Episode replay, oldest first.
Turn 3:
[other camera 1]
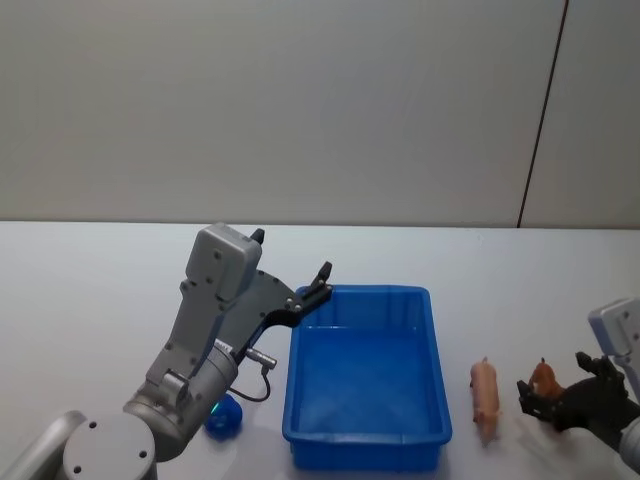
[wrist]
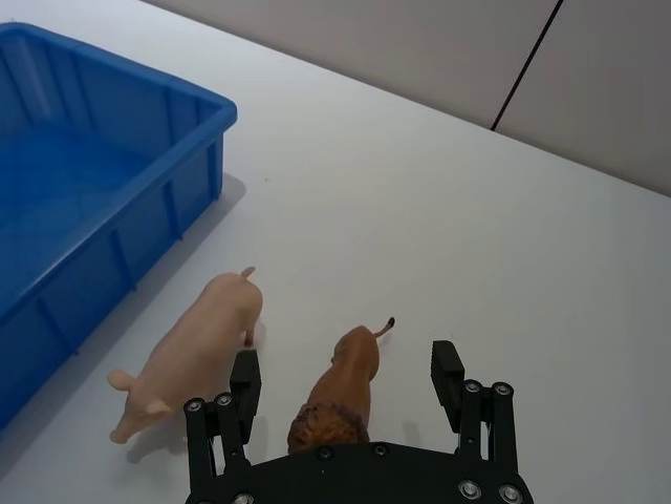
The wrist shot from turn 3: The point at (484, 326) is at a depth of 11.0 inches.
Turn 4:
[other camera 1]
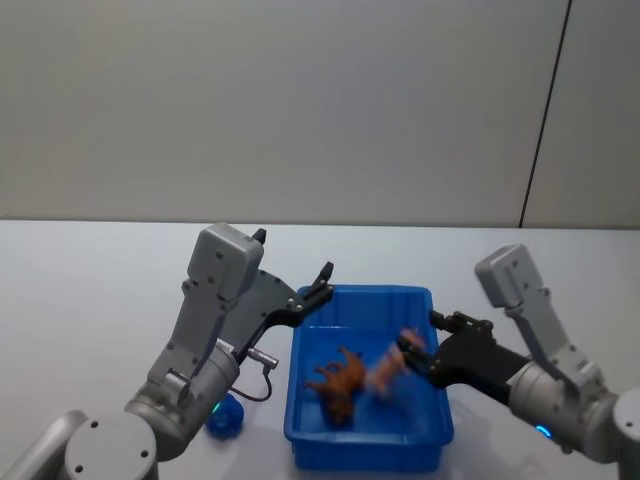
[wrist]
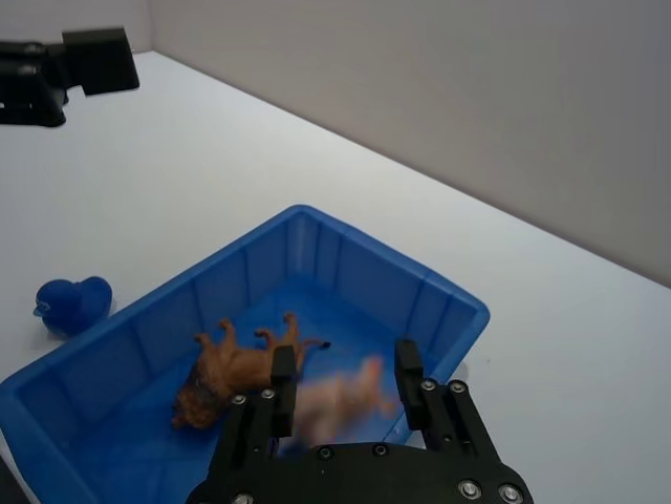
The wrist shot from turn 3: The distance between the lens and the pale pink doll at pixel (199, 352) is 7.3 inches.
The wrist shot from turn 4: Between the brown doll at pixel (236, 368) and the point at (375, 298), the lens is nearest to the brown doll at pixel (236, 368).
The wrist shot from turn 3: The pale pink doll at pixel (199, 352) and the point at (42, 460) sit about 3.4 inches from each other.
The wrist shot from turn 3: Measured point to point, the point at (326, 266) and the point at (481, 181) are 7.6 inches apart.
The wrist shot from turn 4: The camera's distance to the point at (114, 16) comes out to 28.7 inches.
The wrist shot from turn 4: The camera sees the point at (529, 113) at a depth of 17.1 inches.
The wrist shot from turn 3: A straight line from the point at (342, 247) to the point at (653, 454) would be 9.0 inches long.
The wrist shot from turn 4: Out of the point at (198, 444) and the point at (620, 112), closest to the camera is the point at (198, 444).
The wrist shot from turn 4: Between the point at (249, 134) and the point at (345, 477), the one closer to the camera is the point at (345, 477).
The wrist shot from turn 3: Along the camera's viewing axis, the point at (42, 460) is 7.3 inches out.
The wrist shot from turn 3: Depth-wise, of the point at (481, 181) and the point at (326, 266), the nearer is the point at (326, 266).
